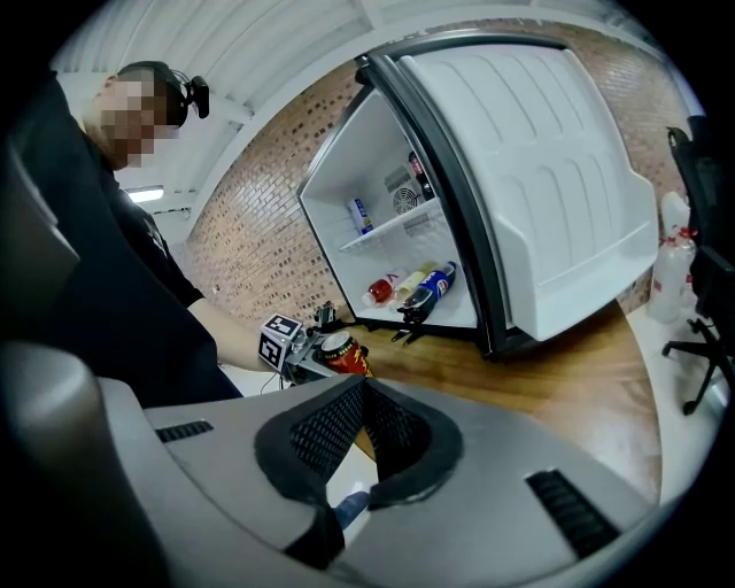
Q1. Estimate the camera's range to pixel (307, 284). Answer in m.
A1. 1.60 metres

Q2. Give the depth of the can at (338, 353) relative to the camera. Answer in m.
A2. 0.27 metres

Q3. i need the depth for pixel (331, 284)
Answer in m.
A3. 1.50 metres

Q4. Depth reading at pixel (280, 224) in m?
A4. 1.42 metres

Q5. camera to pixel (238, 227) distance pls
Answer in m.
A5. 1.62 metres

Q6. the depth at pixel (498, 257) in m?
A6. 0.18 metres

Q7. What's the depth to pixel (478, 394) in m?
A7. 0.21 metres

